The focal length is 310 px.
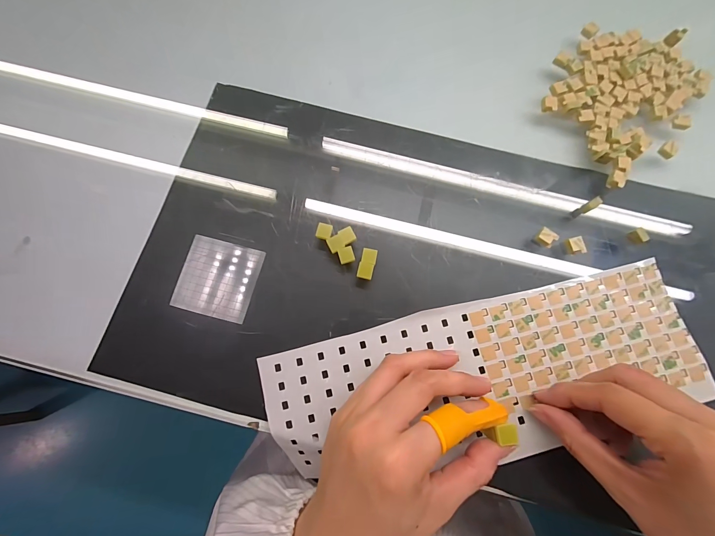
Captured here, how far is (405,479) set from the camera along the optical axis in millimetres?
140

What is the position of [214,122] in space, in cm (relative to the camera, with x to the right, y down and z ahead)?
(-41.2, -42.0, 89.5)

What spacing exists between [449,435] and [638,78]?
318 millimetres

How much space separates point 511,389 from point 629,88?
0.852ft

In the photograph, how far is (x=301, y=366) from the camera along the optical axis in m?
0.205

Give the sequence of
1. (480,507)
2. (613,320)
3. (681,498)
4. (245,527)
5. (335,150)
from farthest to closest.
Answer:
(335,150) > (480,507) > (613,320) > (245,527) > (681,498)

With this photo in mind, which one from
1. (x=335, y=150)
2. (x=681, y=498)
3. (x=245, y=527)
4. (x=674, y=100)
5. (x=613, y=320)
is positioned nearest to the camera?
(x=681, y=498)

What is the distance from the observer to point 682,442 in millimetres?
137

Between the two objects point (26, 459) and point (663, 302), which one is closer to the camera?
point (663, 302)

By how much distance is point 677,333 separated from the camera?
215 millimetres

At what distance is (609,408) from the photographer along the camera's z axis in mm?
163

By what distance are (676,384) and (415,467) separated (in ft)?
0.652

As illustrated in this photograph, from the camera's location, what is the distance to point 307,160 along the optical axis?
1012mm

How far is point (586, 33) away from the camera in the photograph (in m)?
0.266

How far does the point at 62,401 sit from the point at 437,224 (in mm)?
1400

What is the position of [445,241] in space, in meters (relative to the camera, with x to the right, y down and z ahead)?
(0.229, -0.068, 0.808)

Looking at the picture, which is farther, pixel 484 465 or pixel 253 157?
pixel 253 157

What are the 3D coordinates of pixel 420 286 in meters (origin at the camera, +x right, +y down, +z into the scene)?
(0.168, 0.050, 0.827)

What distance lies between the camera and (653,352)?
21.2 centimetres

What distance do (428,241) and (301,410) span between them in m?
0.674

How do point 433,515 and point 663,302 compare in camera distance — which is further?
point 663,302

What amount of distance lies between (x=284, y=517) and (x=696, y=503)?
20.6 centimetres

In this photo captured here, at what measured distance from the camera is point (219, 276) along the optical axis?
260.0 centimetres
